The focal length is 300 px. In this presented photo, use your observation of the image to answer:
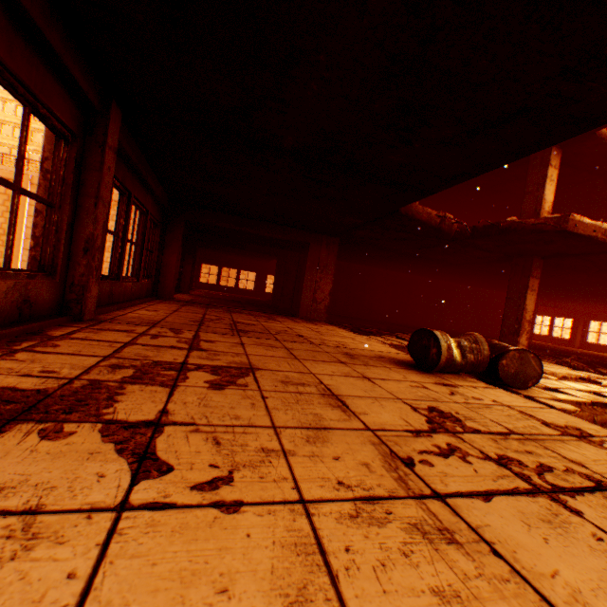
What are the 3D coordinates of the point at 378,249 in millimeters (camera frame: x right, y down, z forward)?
(2605, -1851, 10484)

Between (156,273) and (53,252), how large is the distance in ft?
16.9

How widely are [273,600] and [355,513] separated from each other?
41 centimetres

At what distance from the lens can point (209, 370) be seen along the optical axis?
2385 mm

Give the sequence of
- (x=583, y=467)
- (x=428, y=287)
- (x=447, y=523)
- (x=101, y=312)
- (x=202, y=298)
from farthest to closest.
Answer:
1. (x=428, y=287)
2. (x=202, y=298)
3. (x=101, y=312)
4. (x=583, y=467)
5. (x=447, y=523)

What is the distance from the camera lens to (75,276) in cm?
350

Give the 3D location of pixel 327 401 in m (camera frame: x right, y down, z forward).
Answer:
(0.17, 0.67, 2.08)

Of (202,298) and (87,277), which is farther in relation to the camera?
(202,298)

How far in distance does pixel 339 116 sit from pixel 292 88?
588 mm

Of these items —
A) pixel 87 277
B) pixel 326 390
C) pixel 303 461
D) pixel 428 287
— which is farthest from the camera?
pixel 428 287

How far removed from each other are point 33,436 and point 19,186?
2.49m

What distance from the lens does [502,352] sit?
4105 mm

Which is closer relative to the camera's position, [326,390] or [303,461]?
[303,461]

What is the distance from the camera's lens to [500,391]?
10.7 ft

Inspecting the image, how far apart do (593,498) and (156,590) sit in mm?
1760

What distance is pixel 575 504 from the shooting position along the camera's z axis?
4.19ft

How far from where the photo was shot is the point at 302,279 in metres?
9.63

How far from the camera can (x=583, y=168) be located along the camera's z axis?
351 inches

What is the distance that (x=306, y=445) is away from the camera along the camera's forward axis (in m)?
1.43

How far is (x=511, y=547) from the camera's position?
97 centimetres

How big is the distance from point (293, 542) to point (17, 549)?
26.2 inches

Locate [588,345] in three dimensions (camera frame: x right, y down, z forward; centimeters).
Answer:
(1816, 269, 1934)

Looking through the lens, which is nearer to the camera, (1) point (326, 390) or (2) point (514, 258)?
(1) point (326, 390)
